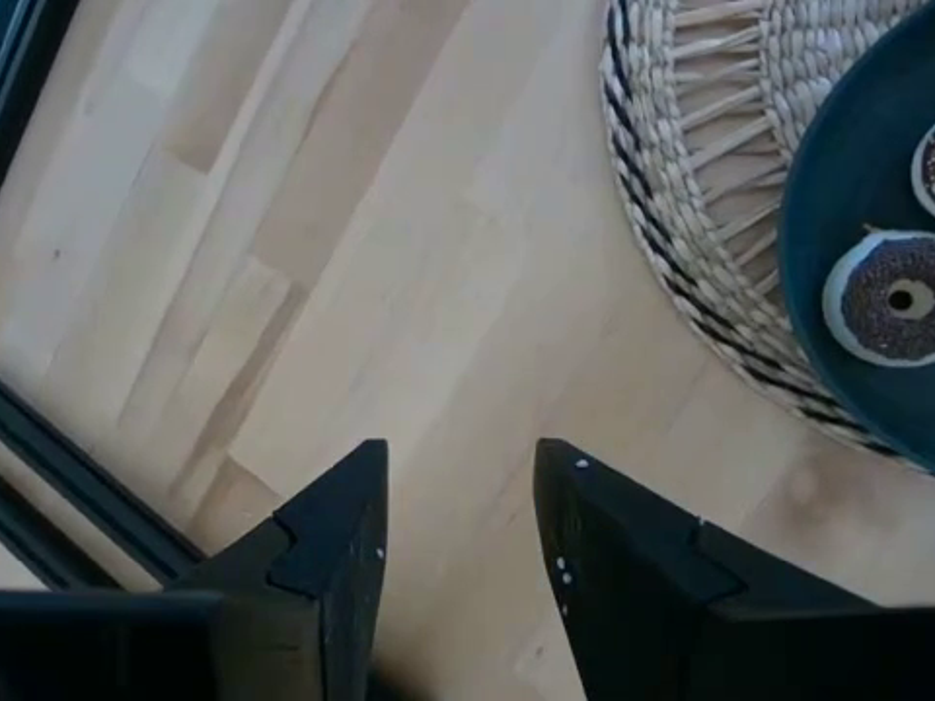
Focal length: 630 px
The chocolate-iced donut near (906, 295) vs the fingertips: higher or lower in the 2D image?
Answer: higher
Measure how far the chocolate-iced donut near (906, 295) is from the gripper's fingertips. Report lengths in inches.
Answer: 9 in
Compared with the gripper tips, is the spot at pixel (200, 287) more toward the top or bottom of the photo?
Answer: top
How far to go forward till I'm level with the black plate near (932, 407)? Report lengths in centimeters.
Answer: 12 cm
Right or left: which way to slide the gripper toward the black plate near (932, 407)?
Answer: right
